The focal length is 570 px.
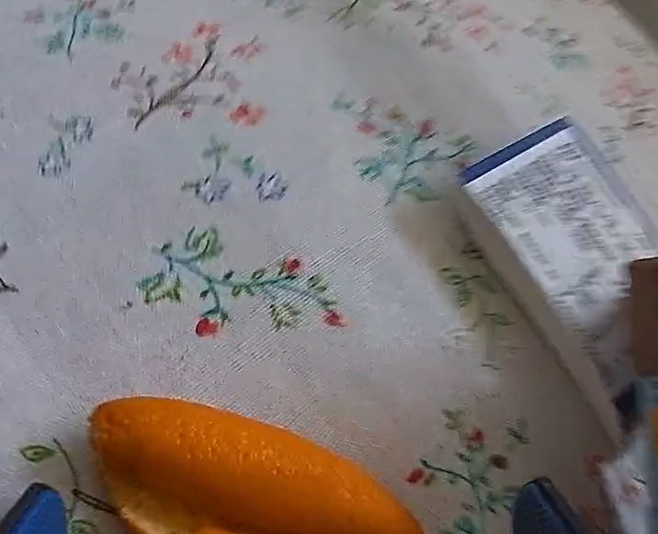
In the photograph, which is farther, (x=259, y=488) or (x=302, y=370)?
(x=302, y=370)

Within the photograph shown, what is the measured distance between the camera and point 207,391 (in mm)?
130

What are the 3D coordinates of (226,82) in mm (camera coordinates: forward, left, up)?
(181, 33, 62)

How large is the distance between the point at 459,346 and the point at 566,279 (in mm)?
40

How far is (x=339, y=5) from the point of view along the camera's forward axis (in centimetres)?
21.4

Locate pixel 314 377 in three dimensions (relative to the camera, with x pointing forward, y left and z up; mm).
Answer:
(141, 4, -28)

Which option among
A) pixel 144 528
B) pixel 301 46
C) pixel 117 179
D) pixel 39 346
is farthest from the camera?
pixel 301 46

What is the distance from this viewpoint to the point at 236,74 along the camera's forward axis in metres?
0.18

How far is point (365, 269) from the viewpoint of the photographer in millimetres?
161

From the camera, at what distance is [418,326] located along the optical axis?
15.8 centimetres

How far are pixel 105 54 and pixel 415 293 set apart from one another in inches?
5.05

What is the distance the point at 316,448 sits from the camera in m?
0.12

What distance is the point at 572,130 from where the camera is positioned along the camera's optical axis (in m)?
0.18

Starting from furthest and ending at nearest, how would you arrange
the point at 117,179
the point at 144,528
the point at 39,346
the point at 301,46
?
1. the point at 301,46
2. the point at 117,179
3. the point at 39,346
4. the point at 144,528

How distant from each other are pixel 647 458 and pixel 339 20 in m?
0.18

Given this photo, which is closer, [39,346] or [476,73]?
[39,346]

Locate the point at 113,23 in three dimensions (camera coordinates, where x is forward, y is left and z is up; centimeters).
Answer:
(18.1, 7.5, 9.0)

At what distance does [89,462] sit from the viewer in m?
0.11

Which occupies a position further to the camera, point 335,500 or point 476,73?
point 476,73

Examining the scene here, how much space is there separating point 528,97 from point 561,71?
1.58 inches

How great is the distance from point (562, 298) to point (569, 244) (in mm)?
19

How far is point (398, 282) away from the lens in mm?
163

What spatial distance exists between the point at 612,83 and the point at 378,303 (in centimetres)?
19.1
